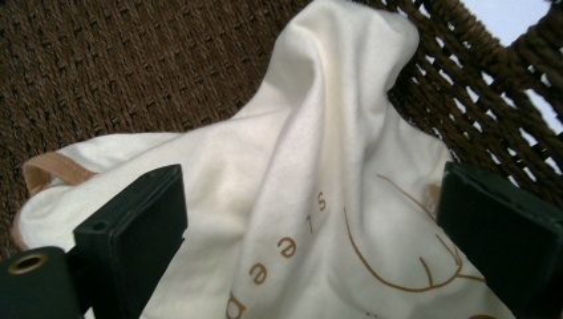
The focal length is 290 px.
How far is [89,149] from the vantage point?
15.4 centimetres

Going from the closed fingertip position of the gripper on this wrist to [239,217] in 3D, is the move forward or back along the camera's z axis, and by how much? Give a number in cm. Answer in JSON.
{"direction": "forward", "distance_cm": 2.6}

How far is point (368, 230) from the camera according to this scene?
0.135 m

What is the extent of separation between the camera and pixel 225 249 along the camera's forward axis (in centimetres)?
13.8

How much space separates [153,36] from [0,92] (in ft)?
0.323

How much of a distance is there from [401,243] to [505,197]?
7.4cm

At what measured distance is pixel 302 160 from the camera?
121 millimetres

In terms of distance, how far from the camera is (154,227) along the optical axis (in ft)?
0.236

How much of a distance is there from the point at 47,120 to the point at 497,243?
223 millimetres

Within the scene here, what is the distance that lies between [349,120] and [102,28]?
174 mm

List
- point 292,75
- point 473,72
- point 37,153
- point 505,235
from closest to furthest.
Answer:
point 505,235, point 473,72, point 292,75, point 37,153

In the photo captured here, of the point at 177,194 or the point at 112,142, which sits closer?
the point at 177,194

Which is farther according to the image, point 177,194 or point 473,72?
point 473,72

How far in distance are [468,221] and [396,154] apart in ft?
0.237

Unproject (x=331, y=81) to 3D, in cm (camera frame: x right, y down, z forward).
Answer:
(2.2, -3.5, 12.8)

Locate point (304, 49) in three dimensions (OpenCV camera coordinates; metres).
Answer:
(0.010, -0.049, 0.128)

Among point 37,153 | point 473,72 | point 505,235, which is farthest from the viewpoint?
point 37,153

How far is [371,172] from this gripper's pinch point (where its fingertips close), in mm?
49

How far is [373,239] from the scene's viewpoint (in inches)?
5.35

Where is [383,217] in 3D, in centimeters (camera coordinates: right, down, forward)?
(5.0, 2.8, 14.1)

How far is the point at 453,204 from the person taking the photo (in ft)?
0.286

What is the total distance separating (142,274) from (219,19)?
0.168 m

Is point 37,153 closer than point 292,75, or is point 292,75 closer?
point 292,75

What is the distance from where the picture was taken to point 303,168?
121 millimetres

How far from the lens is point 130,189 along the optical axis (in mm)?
75

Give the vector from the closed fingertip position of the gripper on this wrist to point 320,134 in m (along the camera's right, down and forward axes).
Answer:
(0.007, -0.018, 0.011)

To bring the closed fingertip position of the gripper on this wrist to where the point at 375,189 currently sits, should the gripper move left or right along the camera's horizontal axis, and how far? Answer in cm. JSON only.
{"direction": "right", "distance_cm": 3.7}
